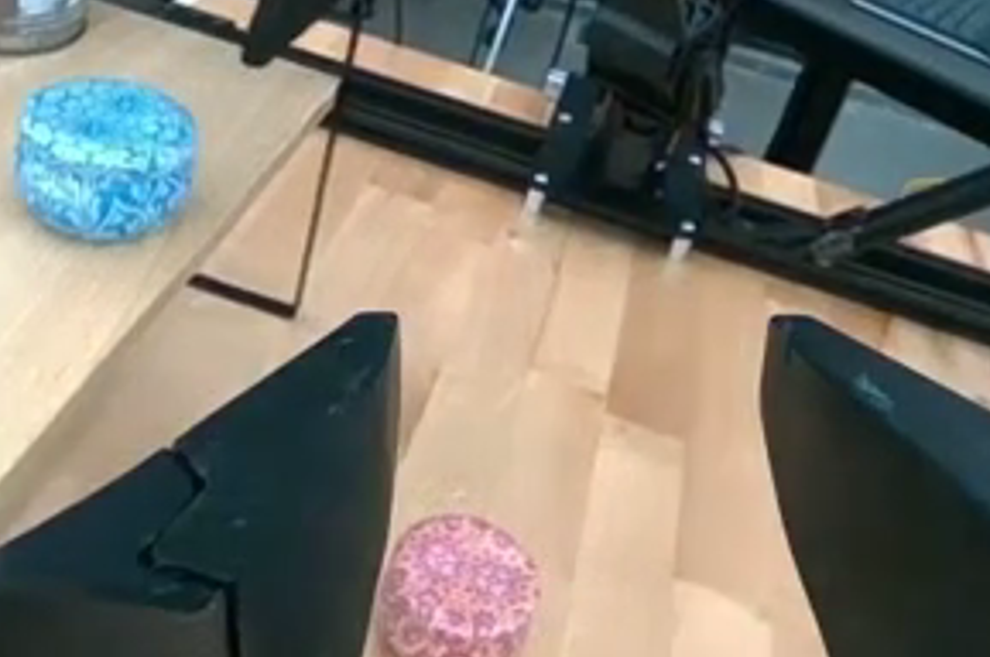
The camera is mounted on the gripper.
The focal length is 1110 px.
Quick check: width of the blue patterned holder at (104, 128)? 2.4 inches
